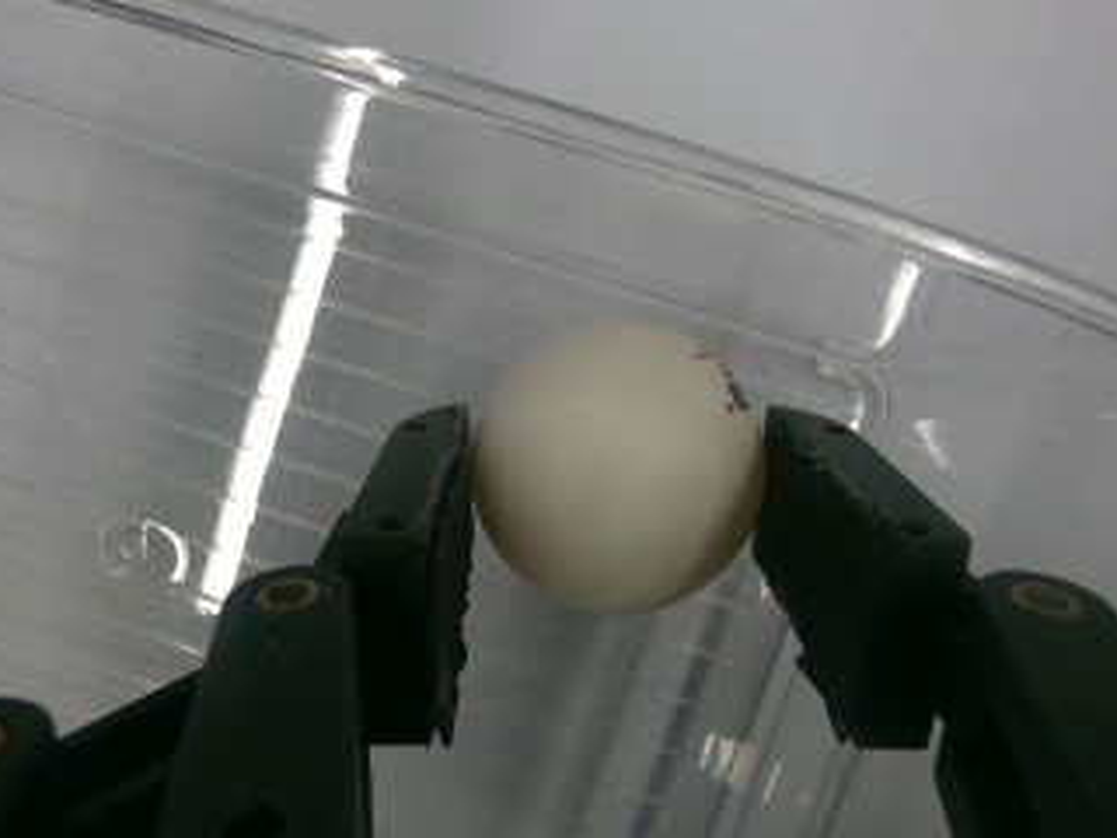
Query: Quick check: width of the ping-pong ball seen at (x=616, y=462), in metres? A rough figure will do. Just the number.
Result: 0.03
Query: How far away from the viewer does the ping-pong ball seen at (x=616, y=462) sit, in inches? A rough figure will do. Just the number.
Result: 3
